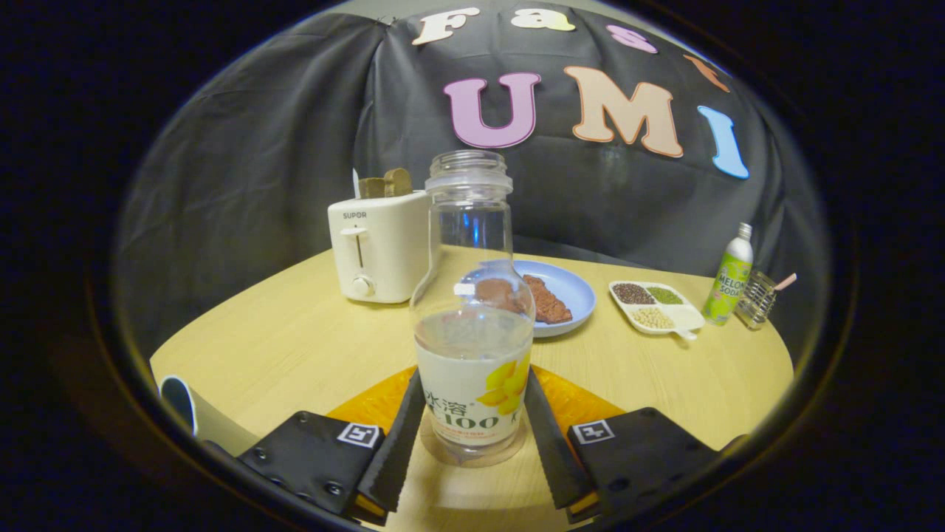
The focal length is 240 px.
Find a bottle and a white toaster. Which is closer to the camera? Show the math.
Bottle: pixel (470, 301), depth ≈ 9.5 cm
White toaster: pixel (379, 226), depth ≈ 29.2 cm
Depths: 9.5 < 29.2
Closer: bottle
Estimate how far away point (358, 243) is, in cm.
30.0
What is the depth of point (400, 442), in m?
0.069
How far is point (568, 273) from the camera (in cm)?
38.9
